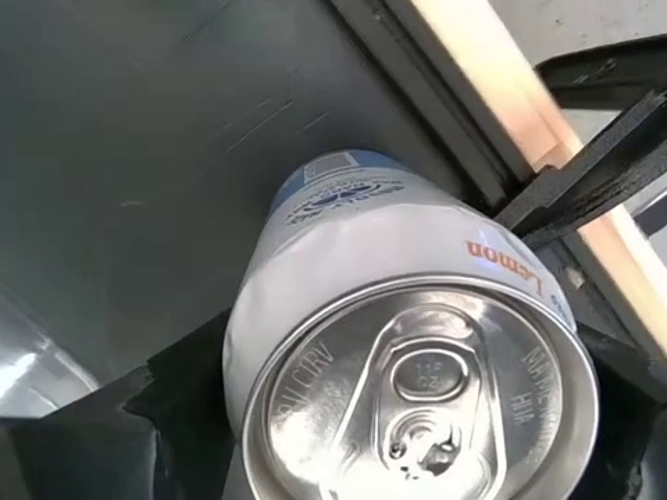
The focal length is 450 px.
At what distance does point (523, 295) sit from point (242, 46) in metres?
0.138

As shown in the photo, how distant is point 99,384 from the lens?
199mm

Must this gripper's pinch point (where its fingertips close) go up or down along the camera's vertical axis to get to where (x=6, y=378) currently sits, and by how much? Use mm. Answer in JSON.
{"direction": "down", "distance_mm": 39}

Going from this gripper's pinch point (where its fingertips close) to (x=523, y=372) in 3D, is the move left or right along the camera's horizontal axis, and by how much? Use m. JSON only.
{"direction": "right", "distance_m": 0.020}

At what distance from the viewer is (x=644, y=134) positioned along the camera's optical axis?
141 mm

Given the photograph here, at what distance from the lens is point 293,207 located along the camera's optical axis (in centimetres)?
9.9

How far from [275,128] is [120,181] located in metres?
0.064

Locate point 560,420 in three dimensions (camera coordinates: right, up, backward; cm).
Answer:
(4.0, -3.0, -7.9)

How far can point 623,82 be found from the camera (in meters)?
0.169

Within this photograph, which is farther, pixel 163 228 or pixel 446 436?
pixel 163 228

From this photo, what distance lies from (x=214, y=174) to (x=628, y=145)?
0.144 metres

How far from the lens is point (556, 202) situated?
0.153m

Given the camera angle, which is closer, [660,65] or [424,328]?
[424,328]

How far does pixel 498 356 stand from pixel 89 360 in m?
0.187

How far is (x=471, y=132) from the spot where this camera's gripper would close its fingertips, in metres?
0.089

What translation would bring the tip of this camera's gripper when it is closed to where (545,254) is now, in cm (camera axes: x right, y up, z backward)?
(7.2, 1.7, -6.4)

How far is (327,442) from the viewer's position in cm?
7.3

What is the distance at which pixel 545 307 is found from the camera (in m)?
0.063

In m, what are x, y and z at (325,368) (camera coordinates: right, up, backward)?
(-0.001, -0.018, -0.069)

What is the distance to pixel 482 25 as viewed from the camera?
0.157m

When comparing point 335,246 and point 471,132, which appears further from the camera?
point 471,132

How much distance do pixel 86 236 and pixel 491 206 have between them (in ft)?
0.527

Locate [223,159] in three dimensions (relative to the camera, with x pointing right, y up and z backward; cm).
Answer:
(-4.2, 3.5, -17.1)

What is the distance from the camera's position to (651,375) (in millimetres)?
70
